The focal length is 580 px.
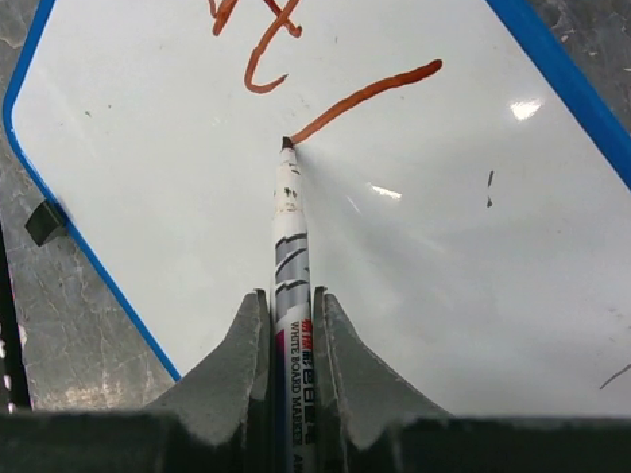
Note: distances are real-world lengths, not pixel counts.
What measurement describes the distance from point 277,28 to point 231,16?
1.7 centimetres

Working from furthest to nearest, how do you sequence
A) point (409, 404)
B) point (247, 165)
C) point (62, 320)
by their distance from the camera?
point (62, 320) → point (247, 165) → point (409, 404)

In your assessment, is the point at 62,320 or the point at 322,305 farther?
the point at 62,320

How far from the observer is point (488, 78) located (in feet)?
0.464

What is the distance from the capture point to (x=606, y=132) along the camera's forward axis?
5.18 inches

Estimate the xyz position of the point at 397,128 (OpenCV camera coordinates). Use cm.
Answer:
(2.2, -2.9, 16.0)

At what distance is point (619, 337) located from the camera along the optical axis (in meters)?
0.147

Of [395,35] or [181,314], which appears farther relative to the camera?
[181,314]

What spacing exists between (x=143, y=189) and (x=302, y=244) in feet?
0.358

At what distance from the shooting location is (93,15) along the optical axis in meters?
0.210

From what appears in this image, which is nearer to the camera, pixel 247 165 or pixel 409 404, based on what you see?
pixel 409 404

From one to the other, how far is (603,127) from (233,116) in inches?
4.33

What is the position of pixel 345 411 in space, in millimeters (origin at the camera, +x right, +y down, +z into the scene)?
(4, 22, 73)

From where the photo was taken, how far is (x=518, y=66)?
13.6cm

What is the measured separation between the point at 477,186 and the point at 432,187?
0.042 ft

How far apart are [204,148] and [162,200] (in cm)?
3.6

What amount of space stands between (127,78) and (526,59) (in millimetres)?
142

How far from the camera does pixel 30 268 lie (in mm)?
297

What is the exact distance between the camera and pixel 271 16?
16.8 cm

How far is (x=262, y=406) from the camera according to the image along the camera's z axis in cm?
7.7

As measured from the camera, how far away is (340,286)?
19.4cm

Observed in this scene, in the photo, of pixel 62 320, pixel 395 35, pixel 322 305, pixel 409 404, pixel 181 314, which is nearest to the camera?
pixel 409 404

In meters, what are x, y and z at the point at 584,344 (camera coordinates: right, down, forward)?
(0.070, 0.028, 0.153)
